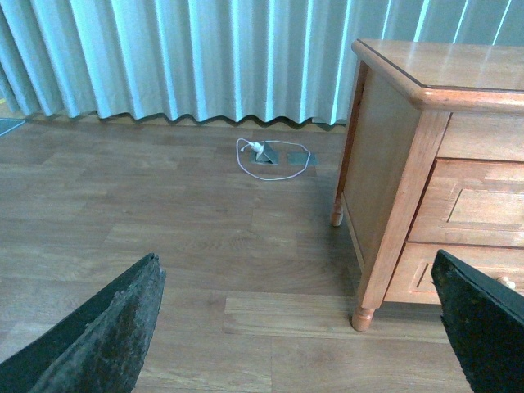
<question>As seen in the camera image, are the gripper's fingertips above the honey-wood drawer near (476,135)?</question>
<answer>no</answer>
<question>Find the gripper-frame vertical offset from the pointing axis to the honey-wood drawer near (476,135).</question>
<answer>7.0 centimeters down</answer>
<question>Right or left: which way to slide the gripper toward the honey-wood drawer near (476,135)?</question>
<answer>right</answer>
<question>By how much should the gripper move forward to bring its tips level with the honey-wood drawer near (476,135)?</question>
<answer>32.8 centimeters</answer>
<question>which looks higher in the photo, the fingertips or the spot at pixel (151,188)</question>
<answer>the spot at pixel (151,188)</answer>
